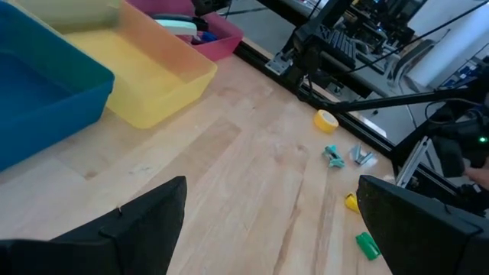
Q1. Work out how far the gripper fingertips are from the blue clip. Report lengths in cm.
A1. Approximately 45 cm.

